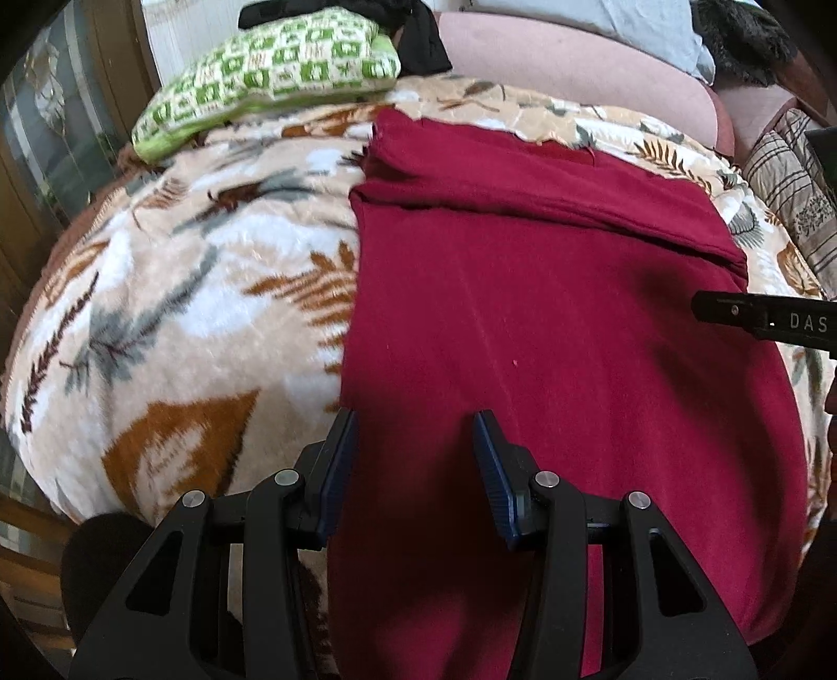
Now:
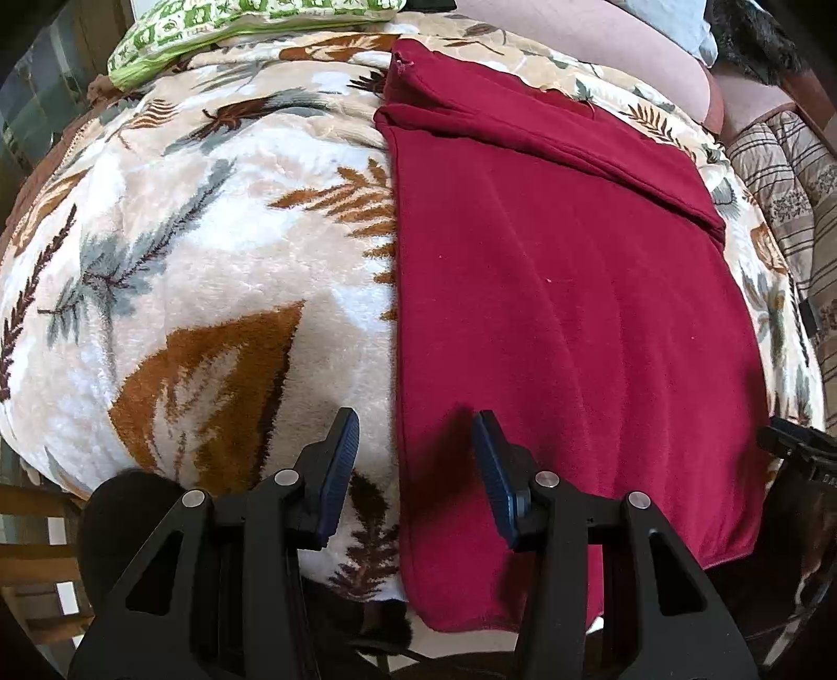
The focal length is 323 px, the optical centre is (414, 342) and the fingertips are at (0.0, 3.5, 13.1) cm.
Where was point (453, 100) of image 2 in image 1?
[425, 169]
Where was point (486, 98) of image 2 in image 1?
[467, 161]
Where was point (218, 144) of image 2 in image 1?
[215, 228]
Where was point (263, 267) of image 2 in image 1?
[231, 353]
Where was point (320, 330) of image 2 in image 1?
[271, 418]
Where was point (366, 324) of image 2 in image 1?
[311, 415]
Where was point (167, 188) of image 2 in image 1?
[168, 268]
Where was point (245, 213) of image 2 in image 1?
[220, 301]
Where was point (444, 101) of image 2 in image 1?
[413, 172]
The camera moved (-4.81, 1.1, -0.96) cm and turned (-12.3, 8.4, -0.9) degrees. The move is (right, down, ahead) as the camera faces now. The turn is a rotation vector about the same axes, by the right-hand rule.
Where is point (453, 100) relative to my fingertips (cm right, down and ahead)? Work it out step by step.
Match in image 1: (425, 169)
Lens distortion: too large to triangulate
Depth ≈ 18.6 cm
Right of the camera ≈ 2.9 cm
Down from the camera ≈ -17.7 cm
Offset = (right, down, depth) - fingertips = (2.9, -17.7, 18.6) - (0.0, 3.5, 13.1) = (2.9, -21.2, 5.5) cm
Between the fingers? no
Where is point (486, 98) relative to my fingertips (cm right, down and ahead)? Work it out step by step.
Match in image 1: (467, 161)
Lens distortion: too large to triangulate
Depth ≈ 20.5 cm
Right of the camera ≈ 5.9 cm
Down from the camera ≈ -20.2 cm
Offset = (right, down, depth) - fingertips = (5.9, -20.2, 20.5) - (0.0, 3.5, 13.1) = (5.9, -23.7, 7.4) cm
Between the fingers? no
